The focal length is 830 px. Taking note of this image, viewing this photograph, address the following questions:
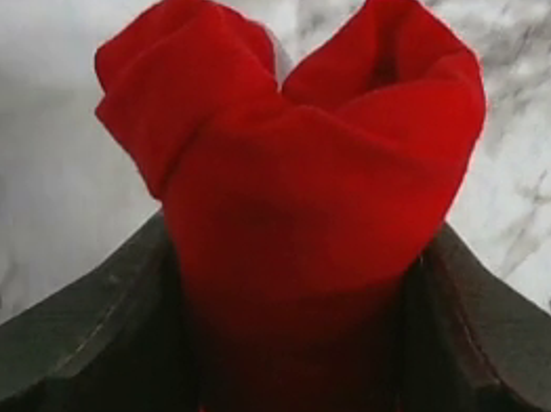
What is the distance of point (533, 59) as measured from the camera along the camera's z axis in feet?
1.065

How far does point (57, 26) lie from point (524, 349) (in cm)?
15.7

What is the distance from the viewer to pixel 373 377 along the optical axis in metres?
0.121

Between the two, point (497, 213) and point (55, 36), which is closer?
point (55, 36)

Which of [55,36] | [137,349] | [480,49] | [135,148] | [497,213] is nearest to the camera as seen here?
[137,349]

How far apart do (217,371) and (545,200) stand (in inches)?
10.27

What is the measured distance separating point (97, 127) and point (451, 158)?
0.417ft

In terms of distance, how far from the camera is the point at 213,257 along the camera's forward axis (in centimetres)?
10.9

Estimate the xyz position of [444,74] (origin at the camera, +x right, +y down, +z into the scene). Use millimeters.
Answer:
(24, -18, 113)

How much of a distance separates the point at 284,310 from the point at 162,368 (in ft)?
0.056

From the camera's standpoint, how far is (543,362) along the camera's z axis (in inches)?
2.99

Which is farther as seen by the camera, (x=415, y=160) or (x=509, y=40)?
(x=509, y=40)

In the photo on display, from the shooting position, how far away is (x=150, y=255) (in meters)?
0.114

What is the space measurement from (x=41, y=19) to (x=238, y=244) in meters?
0.119

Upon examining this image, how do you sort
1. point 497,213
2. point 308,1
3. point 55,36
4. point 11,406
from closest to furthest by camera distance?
point 11,406, point 55,36, point 308,1, point 497,213

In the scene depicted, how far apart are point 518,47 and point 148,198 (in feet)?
0.554

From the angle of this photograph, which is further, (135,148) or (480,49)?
(480,49)

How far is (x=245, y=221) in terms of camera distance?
0.106 m

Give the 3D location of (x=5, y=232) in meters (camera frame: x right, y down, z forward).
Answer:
(-0.065, 0.006, 0.207)

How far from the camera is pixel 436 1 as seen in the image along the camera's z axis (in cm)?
28.4

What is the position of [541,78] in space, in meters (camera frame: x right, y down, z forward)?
(0.110, -0.053, 0.331)

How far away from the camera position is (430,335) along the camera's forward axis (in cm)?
9.2

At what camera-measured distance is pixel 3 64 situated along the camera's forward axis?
198 mm
